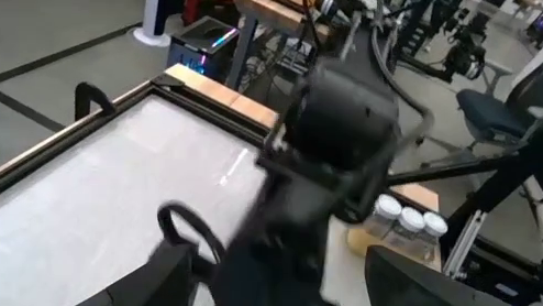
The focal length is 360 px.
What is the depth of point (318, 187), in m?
0.223
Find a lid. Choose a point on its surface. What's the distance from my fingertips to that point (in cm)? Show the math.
Where the fingertips would meet: pixel (282, 263), depth ≈ 11.0 cm
Lid: pixel (436, 226), depth ≈ 61.9 cm
Ahead = object depth − fingertip depth = 61.9 − 11.0 = 50.9 cm
Right of the fingertips ≈ 31.7 cm
Down from the fingertips ≈ 2.4 cm
Distance = √(ahead² + right² + down²) = √(50.9² + 31.7² + 2.4²) = 60.0 cm
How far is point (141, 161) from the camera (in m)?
0.663
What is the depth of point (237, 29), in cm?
217.4
